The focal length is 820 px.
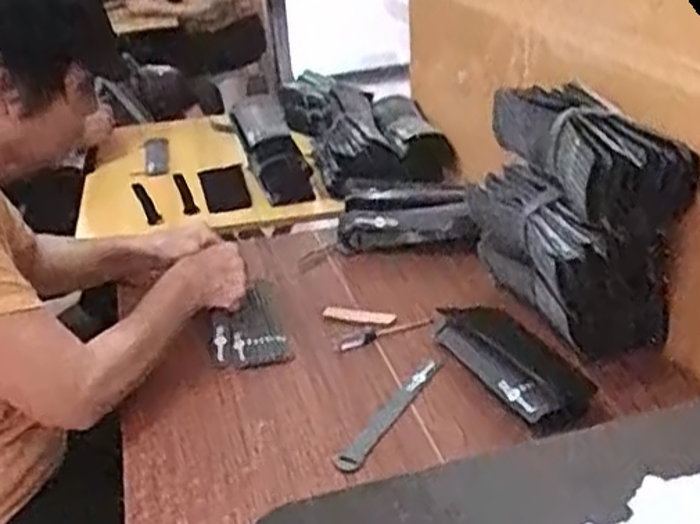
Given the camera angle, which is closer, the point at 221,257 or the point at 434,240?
the point at 221,257

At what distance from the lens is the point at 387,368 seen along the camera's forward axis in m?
0.910

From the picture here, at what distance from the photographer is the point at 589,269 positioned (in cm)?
79.2

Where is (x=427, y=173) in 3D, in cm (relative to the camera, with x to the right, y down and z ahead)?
(13.1, -14.8, 137.8)

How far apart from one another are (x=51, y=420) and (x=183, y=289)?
20.0 cm

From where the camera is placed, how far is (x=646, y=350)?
84.4 cm

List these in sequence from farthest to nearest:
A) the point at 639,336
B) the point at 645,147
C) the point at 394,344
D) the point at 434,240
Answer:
the point at 434,240 > the point at 394,344 > the point at 639,336 > the point at 645,147

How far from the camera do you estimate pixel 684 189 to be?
0.770m

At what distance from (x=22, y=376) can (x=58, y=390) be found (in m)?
0.037

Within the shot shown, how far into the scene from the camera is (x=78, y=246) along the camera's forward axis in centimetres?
112.9

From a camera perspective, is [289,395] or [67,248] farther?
[67,248]

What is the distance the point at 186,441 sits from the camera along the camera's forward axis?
2.548 feet

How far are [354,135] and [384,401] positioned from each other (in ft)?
1.995

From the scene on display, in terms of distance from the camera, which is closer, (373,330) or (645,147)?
(645,147)

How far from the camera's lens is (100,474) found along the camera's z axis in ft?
2.831

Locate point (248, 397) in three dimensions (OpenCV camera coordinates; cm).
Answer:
(-11.0, 14.7, 88.9)

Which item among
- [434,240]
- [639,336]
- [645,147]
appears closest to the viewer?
[645,147]

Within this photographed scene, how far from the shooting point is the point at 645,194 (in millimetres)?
764

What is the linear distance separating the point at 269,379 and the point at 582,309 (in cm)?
34.3

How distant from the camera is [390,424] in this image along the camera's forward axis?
0.813m

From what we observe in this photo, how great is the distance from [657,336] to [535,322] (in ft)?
0.409

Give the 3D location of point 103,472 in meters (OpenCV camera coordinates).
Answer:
(-0.261, 0.222, 0.861)

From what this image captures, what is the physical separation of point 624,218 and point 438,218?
379mm
